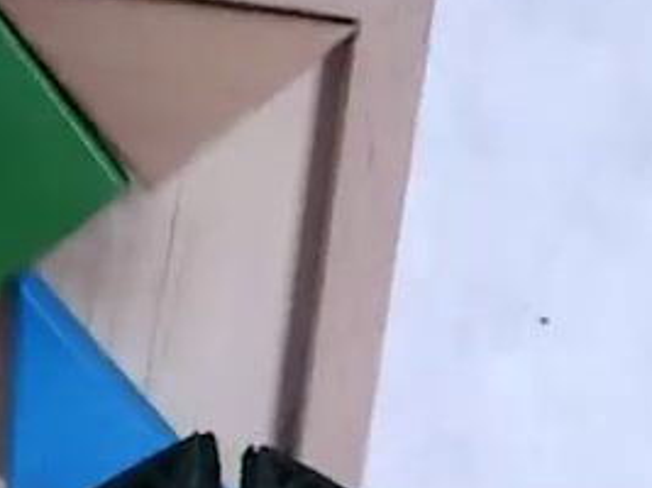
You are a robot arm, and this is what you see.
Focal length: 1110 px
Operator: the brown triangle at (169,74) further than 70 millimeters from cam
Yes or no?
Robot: Yes.
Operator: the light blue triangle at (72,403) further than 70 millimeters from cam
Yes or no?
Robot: Yes.
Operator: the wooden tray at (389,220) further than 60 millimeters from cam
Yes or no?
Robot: Yes.
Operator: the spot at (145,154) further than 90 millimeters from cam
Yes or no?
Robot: Yes.
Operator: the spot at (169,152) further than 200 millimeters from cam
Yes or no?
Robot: No.
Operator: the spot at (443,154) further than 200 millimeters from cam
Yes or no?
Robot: No.
